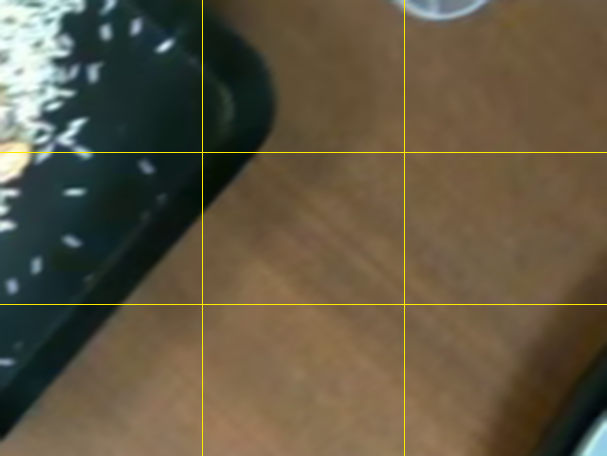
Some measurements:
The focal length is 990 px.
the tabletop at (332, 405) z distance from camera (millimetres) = 397
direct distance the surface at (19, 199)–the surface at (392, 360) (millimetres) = 159
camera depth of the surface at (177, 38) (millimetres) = 374
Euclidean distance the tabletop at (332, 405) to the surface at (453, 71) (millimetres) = 137
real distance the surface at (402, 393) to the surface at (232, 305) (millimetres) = 76
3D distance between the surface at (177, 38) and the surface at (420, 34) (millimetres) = 93
